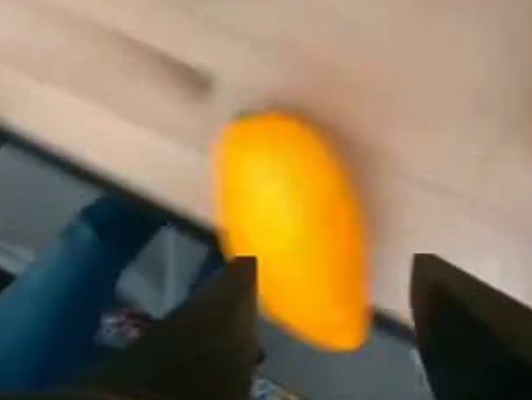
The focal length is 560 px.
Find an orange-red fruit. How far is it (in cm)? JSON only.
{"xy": [286, 200], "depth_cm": 20.7}
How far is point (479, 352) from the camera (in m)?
0.076
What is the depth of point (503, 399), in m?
0.071
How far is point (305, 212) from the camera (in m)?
0.208
